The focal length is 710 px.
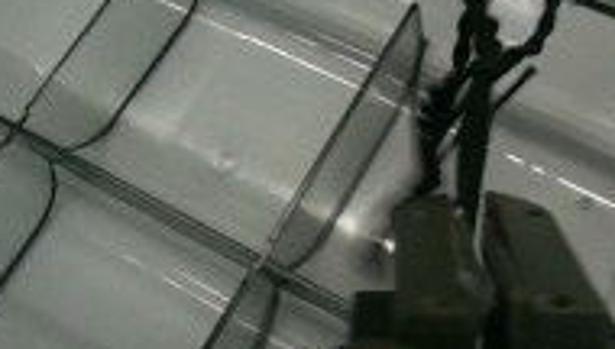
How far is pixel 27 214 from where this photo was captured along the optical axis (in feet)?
0.542

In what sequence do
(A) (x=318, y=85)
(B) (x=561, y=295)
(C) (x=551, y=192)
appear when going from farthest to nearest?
(A) (x=318, y=85), (C) (x=551, y=192), (B) (x=561, y=295)

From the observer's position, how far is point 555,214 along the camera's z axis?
140mm

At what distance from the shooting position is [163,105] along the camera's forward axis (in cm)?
17.1

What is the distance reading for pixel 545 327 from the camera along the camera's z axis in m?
0.071

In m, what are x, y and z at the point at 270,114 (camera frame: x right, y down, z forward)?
(-0.008, -0.013, 0.165)

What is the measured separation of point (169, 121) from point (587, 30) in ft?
0.321

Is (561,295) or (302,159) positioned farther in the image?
(302,159)

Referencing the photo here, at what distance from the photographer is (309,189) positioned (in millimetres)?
130

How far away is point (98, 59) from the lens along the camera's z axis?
0.161m

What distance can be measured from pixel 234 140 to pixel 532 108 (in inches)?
2.64

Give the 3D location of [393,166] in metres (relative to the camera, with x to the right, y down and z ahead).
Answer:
(0.019, -0.002, 0.153)

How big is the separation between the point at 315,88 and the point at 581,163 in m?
0.062

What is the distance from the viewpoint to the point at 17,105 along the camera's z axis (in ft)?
0.597

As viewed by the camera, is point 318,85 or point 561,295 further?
point 318,85

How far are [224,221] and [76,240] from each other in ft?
0.112

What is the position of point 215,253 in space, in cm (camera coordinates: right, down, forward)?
(-1.9, 1.7, 15.6)

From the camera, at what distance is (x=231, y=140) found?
0.539 feet

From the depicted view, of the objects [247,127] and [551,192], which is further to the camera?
[247,127]

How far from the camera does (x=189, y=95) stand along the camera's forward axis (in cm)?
17.1

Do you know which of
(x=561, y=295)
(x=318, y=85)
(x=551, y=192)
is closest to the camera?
(x=561, y=295)

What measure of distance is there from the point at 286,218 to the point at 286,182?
0.098 ft

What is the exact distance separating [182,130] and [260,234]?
0.032 metres
